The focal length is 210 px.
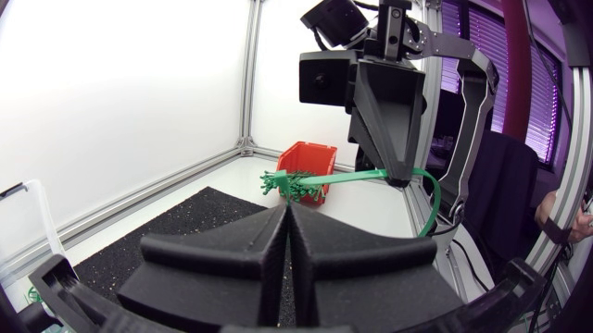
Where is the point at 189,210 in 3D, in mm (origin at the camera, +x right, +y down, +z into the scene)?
(-242, 146, 463)

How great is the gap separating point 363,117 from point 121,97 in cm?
53.0

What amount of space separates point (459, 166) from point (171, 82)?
0.750 metres

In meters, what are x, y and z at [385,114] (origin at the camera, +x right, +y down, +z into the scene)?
(0.059, -0.022, 0.115)

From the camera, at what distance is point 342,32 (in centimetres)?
19.5

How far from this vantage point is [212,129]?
2.463ft

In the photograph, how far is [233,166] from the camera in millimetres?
802

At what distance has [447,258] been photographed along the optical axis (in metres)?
0.303

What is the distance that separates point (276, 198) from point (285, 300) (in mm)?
345

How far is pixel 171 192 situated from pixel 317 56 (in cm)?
56.9

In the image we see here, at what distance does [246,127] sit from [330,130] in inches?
14.52

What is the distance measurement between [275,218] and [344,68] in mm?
141

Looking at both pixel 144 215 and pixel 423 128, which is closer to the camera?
pixel 144 215

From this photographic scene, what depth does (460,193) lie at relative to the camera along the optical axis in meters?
0.298

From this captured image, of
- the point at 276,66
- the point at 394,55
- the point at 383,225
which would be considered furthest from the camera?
the point at 276,66

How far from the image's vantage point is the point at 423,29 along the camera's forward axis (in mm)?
192

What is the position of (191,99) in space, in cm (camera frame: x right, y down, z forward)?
(-31.3, -16.8, 61.6)

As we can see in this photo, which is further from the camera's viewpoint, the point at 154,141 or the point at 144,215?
the point at 154,141

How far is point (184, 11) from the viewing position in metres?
0.472

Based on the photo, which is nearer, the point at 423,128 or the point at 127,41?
the point at 127,41

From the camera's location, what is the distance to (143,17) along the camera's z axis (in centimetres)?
35.4

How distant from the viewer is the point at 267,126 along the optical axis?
35.95 inches

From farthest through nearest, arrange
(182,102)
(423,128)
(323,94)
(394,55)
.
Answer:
(423,128) → (182,102) → (323,94) → (394,55)
